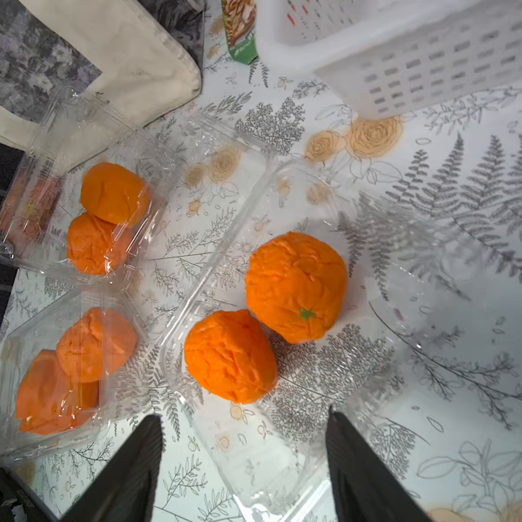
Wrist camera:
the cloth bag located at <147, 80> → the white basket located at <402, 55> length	32 centimetres
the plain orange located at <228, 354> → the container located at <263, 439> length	9 centimetres
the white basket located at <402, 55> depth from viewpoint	16 centimetres
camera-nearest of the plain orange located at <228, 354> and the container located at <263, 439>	The plain orange
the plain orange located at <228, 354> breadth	5 centimetres
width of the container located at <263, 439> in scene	18 centimetres
